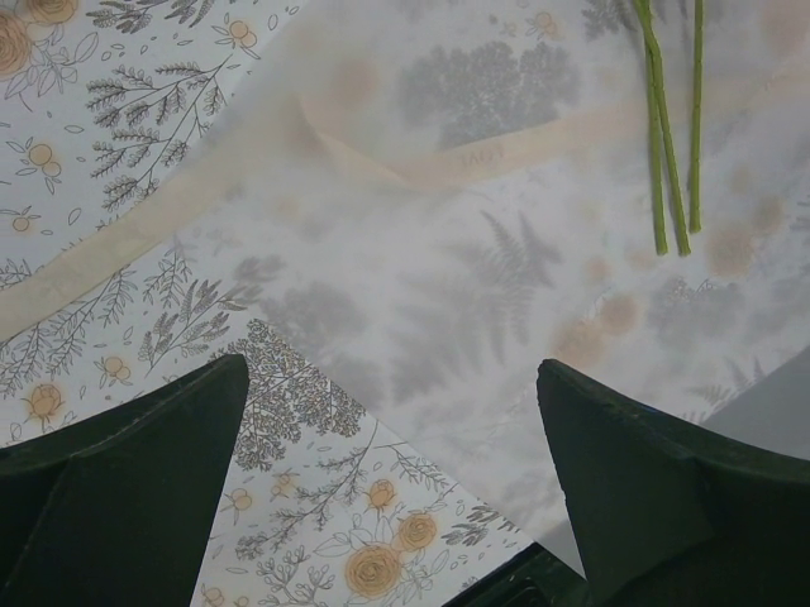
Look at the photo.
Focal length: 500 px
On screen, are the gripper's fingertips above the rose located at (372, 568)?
Yes.
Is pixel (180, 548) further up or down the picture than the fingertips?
Pixel (180, 548) is further down in the picture.
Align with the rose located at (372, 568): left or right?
With the gripper as reference, the rose located at (372, 568) sits to the left.
